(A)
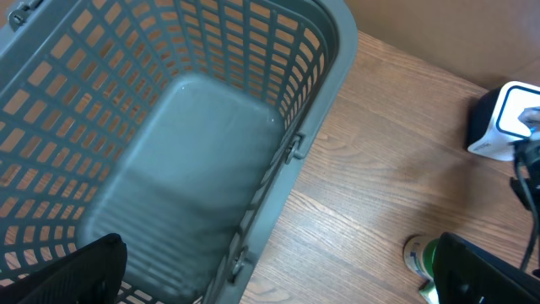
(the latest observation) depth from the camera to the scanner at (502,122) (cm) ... 46.8
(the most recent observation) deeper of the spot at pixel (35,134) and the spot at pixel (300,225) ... spot at pixel (300,225)
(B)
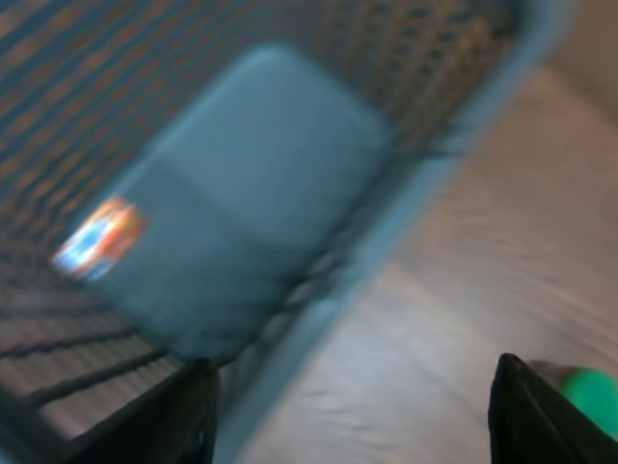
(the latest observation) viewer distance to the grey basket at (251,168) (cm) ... 48.9
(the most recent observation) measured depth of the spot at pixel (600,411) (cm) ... 38.9
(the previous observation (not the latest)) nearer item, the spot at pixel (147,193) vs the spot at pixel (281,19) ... spot at pixel (281,19)
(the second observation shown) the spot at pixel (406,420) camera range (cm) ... 46.1
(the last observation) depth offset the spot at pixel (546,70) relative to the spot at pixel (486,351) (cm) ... 9.4
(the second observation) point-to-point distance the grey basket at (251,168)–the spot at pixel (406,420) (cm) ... 33.6
